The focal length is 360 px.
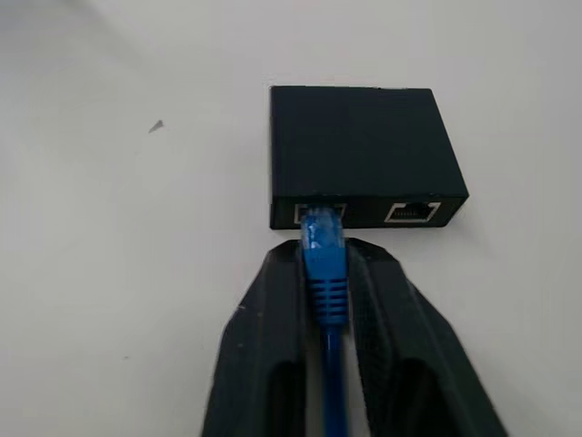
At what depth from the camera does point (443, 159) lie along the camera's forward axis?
0.351ft

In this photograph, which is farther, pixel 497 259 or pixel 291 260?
pixel 497 259

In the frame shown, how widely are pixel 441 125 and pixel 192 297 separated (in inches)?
3.67

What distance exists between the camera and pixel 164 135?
13.2cm

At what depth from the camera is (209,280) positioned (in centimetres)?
10.4

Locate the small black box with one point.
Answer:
[359, 147]

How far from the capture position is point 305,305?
72 mm

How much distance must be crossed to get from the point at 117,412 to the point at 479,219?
4.74 inches

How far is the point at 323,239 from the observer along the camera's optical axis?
0.092m

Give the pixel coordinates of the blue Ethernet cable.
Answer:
(326, 263)

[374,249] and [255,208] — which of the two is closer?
[374,249]

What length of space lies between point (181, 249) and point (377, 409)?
0.070m

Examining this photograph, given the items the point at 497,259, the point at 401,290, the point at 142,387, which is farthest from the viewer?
the point at 497,259

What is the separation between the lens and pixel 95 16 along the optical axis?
16.7 cm

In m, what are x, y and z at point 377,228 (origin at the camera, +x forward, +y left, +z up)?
(0.113, -0.029, -0.003)

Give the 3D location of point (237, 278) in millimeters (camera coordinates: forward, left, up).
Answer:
(104, 14, -17)

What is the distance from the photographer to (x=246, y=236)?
11.1 cm

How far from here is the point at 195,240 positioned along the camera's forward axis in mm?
111
